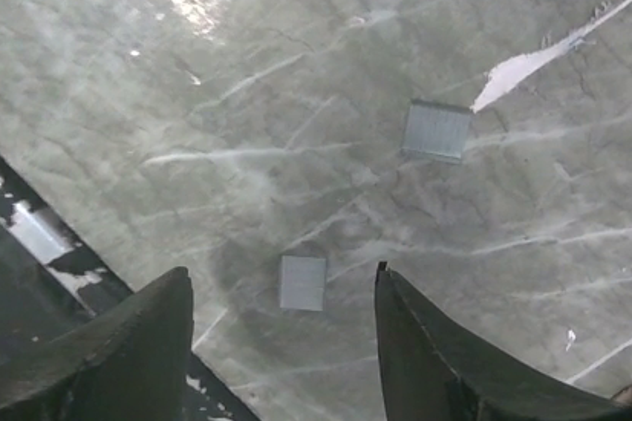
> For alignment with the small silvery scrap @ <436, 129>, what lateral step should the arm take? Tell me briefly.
Looks like 37 mm right.
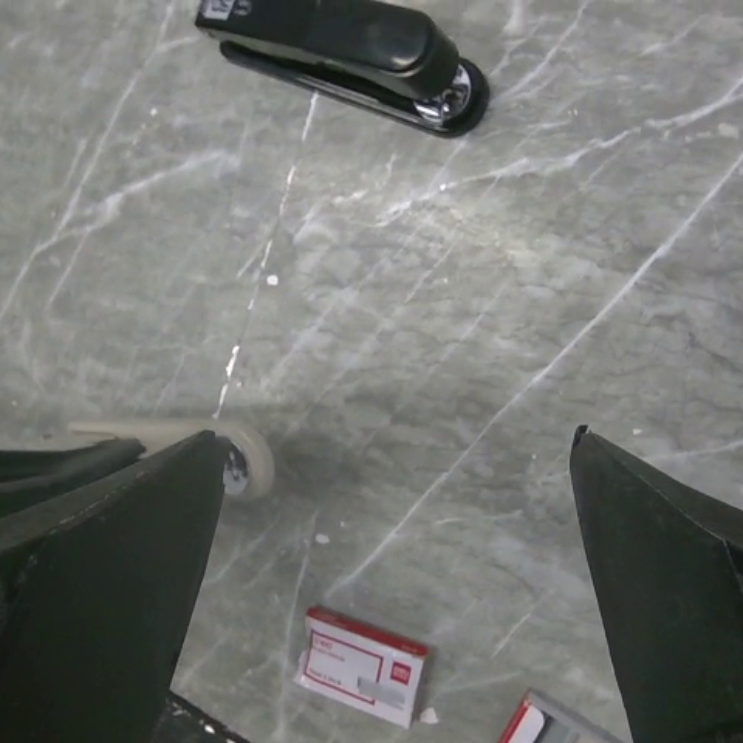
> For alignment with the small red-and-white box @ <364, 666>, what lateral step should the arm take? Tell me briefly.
Looks like 22 mm left.
